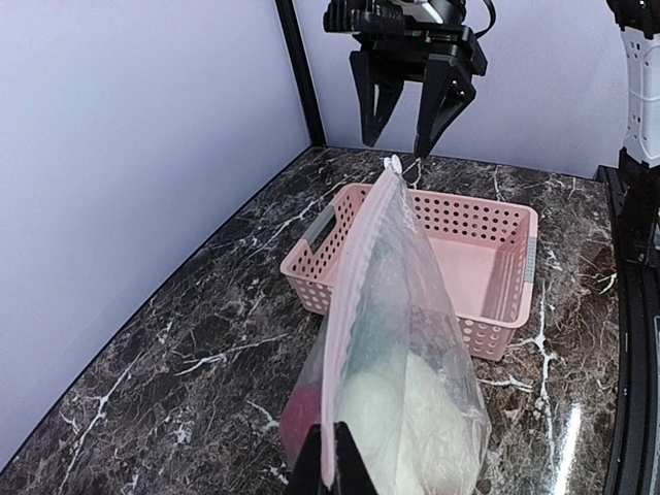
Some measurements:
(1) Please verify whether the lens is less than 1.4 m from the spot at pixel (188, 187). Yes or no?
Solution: Yes
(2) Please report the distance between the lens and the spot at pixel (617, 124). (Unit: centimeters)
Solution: 52.3 cm
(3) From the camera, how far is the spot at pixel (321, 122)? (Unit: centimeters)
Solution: 92.3 cm
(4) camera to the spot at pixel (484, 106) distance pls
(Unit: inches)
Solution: 26.5 in
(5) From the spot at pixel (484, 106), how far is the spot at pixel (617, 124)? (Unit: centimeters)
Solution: 30.5 cm
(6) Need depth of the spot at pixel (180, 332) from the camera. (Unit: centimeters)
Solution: 50.4 cm
